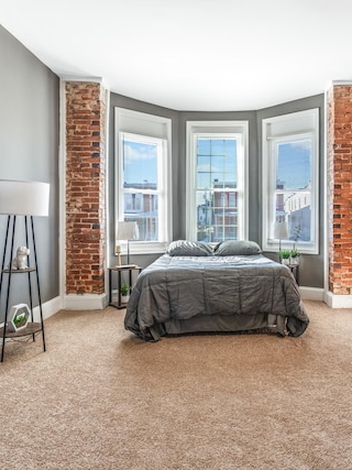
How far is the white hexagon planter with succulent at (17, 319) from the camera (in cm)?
306.4
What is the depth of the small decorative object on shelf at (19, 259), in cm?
311.9
